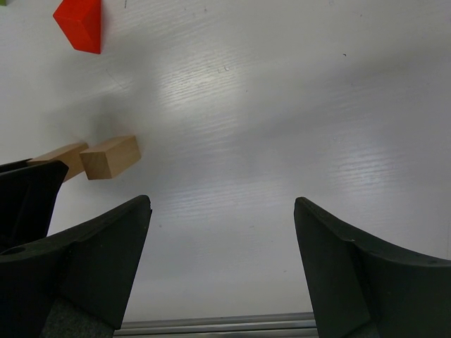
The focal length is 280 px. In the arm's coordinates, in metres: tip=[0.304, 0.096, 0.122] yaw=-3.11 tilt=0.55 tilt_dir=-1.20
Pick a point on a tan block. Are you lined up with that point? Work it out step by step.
Tan block: at (106, 160)
Where the gripper would land: (250, 147)
Error right in the picture: about -0.109 m
Error up in the picture: about -0.002 m
Picture right, in the arm's axes = (cos(yaw), sin(yaw)) = (cos(-3.11), sin(-3.11)) = (-1.000, -0.032)
Picture up, in the arm's axes = (-sin(yaw), cos(yaw)) = (0.032, -1.000)
Move = error right * picture right + error up * picture up = -0.109 * (-1.000, -0.032) + (-0.002) * (0.032, -1.000) = (0.109, 0.005) m
New position = tip + move = (0.304, 0.096) + (0.109, 0.005) = (0.413, 0.101) m
Distance to move = sqrt(0.109^2 + 0.005^2) = 0.109 m
Lined up (within 0.02 m)? 0.109 >= 0.02, so no
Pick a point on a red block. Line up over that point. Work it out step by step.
Red block: at (79, 17)
Where the gripper would land: (250, 147)
Error right in the picture: about -0.131 m
Error up in the picture: about 0.105 m
Picture right, in the arm's axes = (cos(yaw), sin(yaw)) = (cos(-3.11), sin(-3.11)) = (-1.000, -0.032)
Picture up, in the arm's axes = (-sin(yaw), cos(yaw)) = (0.032, -1.000)
Move = error right * picture right + error up * picture up = -0.131 * (-1.000, -0.032) + 0.105 * (0.032, -1.000) = (0.134, -0.101) m
New position = tip + move = (0.304, 0.096) + (0.134, -0.101) = (0.438, -0.005) m
Distance to move = sqrt(0.134^2 + (-0.101)^2) = 0.168 m
Lined up to begin with (within 0.02 m)? 0.168 >= 0.02, so no
